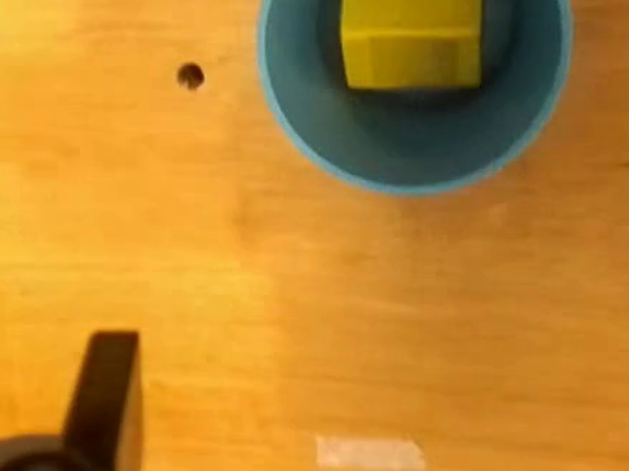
| the pale strip located at (370,454) depth estimate | 413 mm |
| nearer item, point (294,120) vs point (423,430) | point (294,120) |
| point (294,120) to the pale strip located at (370,454) straight line | 166 mm |
| point (599,256) z distance from camera | 377 mm |
| closer one (point (588,7), point (36,384)) | point (588,7) |
| point (503,244) depth | 382 mm |
| range to point (337,380) | 407 mm |
